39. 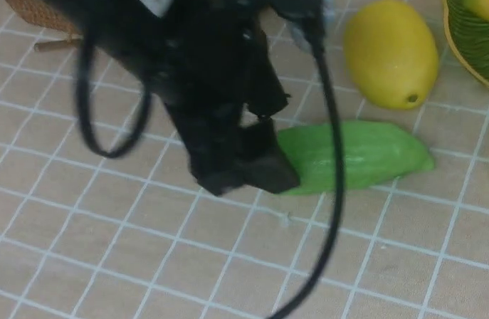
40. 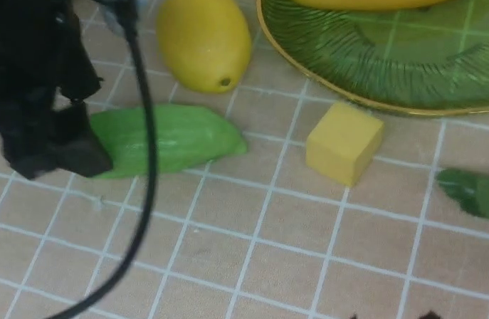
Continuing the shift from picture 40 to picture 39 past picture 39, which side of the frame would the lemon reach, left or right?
right

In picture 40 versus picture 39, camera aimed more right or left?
right

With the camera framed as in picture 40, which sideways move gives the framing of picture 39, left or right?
left

